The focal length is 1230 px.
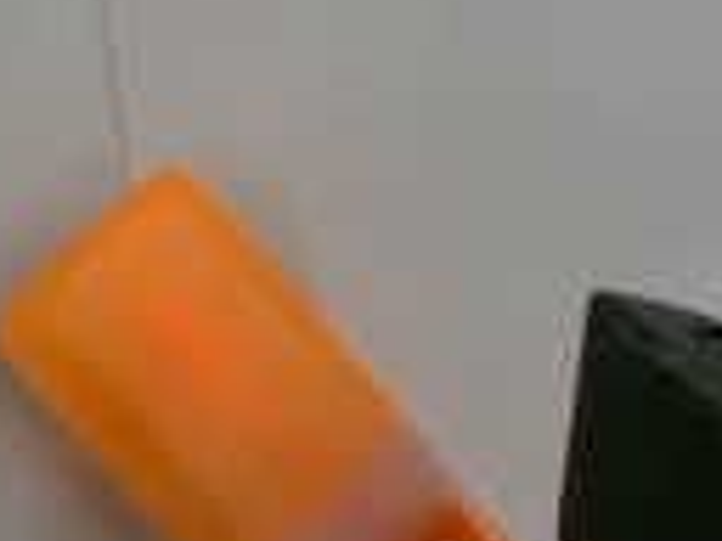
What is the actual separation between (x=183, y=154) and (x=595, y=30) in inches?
2.27

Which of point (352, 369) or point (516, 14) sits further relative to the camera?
point (516, 14)

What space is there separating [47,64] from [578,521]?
0.254 ft

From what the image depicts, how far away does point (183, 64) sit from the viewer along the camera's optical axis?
0.15 m

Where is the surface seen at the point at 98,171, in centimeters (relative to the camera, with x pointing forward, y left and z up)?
(14.1, 3.1, 1.2)

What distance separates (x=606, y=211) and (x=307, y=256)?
0.04 metres

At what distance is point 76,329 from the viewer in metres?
0.12

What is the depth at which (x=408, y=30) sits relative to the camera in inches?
6.24

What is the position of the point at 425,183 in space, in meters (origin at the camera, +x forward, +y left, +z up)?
(0.154, -0.007, 0.011)

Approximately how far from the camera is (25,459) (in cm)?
13.0

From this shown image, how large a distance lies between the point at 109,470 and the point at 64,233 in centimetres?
3.0

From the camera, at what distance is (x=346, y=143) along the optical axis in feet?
0.50

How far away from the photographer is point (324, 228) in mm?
148

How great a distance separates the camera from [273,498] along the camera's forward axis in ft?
0.39

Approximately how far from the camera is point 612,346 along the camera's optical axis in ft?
0.33

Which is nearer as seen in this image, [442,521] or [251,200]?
[442,521]

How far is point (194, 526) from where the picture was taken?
121mm

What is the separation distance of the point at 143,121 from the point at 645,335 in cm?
7.0

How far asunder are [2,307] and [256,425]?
0.111 ft

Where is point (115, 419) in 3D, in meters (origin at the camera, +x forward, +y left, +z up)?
(0.119, 0.024, -0.015)
